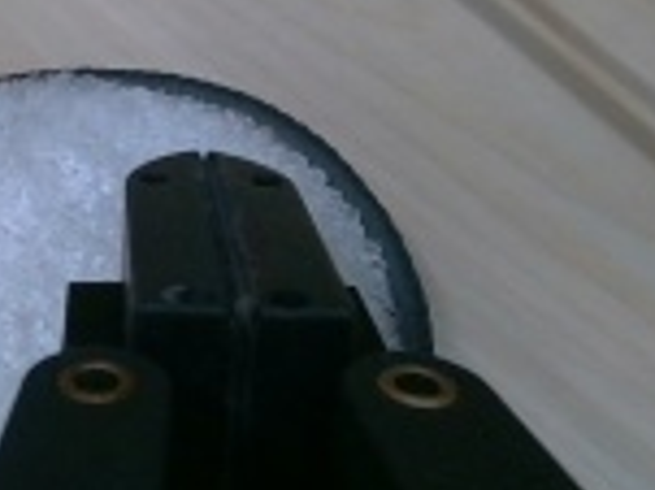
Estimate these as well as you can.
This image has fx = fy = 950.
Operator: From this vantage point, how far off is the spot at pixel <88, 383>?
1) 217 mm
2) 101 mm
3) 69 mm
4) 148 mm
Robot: 3) 69 mm
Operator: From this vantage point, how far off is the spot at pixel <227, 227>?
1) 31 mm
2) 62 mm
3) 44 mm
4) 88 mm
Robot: 4) 88 mm
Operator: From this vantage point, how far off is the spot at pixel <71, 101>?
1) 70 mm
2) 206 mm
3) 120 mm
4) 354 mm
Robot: 3) 120 mm
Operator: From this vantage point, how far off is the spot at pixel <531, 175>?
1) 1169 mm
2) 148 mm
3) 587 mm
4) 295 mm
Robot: 2) 148 mm
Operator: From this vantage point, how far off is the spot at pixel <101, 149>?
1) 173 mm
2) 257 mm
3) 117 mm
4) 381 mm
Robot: 3) 117 mm
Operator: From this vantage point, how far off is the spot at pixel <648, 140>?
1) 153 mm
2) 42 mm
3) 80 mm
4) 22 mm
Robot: 1) 153 mm
